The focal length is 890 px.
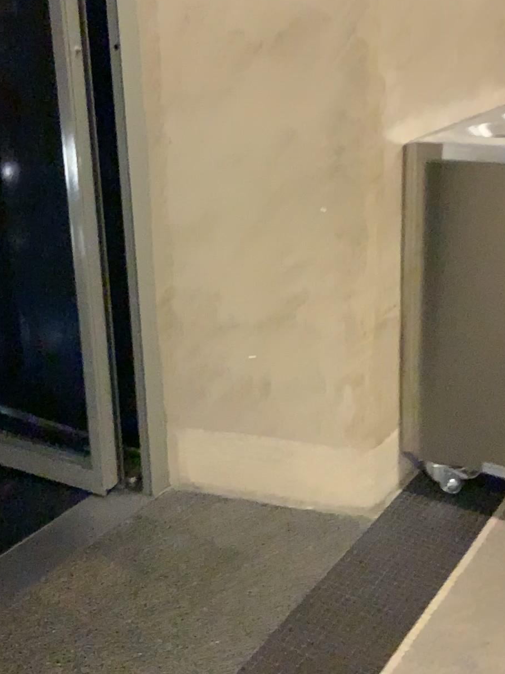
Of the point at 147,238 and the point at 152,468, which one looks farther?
the point at 152,468

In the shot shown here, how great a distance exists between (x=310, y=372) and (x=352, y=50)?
0.85 meters

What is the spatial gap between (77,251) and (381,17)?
100 centimetres

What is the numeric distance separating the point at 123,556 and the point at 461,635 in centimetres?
85

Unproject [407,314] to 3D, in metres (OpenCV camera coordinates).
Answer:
(0.40, -0.06, 2.33)

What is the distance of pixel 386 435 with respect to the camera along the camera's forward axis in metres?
2.44

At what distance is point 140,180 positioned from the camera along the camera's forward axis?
7.59 ft

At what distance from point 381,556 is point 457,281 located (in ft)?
2.36

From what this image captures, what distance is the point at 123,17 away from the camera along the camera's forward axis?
7.11 feet

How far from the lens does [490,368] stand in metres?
2.33

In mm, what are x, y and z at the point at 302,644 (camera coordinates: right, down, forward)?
(108, 665, 2016)

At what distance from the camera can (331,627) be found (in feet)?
6.76

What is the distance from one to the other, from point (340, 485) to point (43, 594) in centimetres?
83

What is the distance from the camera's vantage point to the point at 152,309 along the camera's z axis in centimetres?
246

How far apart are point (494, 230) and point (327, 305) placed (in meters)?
0.46

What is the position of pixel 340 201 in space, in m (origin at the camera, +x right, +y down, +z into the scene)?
(0.22, -0.34, 2.20)

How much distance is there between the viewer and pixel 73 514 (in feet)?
8.24

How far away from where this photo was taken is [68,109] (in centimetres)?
222

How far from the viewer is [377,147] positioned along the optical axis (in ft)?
6.98
